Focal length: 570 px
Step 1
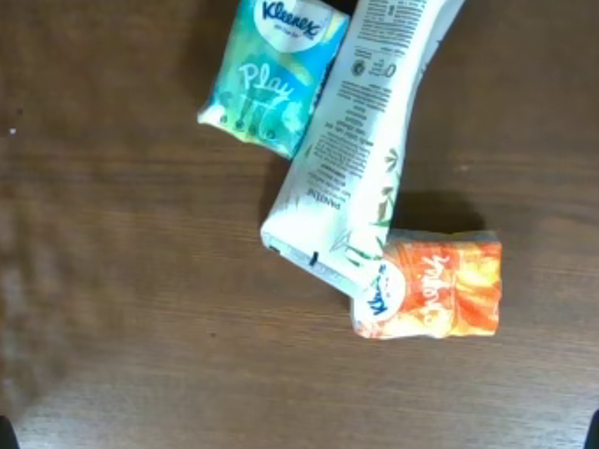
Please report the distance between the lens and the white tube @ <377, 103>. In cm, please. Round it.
26
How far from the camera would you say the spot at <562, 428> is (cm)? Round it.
32
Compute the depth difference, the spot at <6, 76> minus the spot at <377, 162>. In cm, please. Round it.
6
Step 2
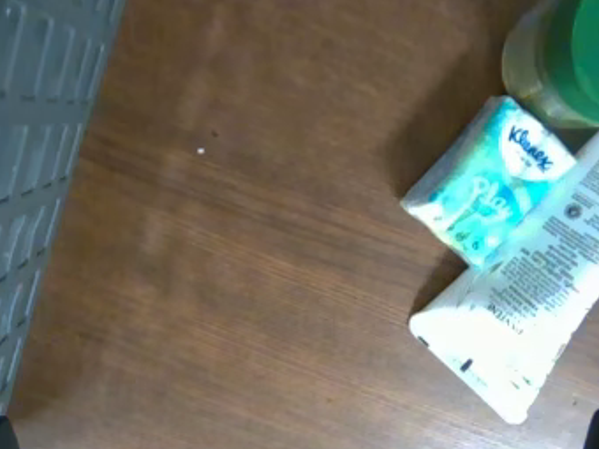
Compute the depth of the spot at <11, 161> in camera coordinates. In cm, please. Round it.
19
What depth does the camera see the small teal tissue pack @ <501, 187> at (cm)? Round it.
28
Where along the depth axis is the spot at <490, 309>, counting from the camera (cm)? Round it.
29
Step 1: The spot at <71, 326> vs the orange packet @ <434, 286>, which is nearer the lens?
orange packet @ <434, 286>
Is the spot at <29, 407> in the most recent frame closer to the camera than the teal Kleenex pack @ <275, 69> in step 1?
no
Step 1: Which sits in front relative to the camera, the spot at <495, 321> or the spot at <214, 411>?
spot at <495, 321>
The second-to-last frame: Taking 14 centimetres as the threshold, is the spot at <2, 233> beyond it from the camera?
yes
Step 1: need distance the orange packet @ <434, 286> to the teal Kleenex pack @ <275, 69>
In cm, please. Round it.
13
